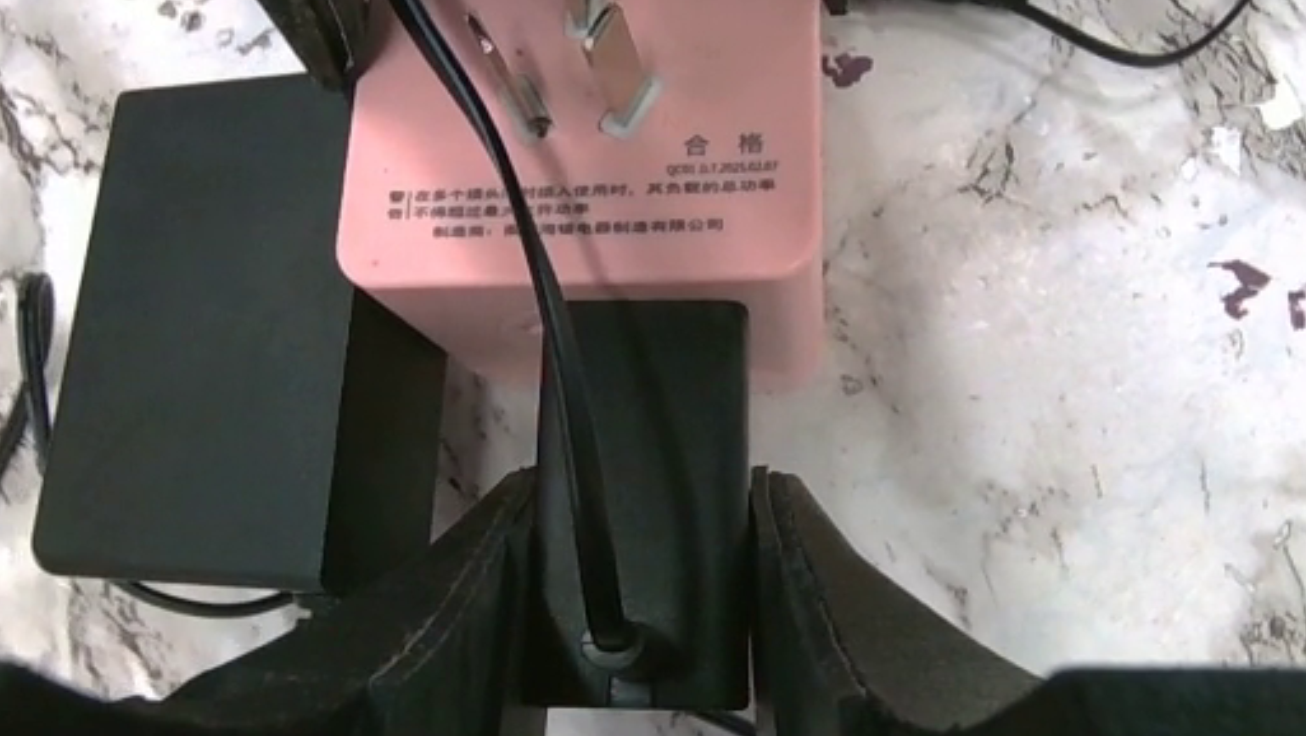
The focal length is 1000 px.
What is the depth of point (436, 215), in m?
0.12
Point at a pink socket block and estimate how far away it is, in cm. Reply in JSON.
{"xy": [698, 207], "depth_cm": 11.8}
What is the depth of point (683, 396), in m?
0.12
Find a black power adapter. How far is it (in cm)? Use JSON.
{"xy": [245, 439], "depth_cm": 12.6}
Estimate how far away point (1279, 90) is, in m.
0.17
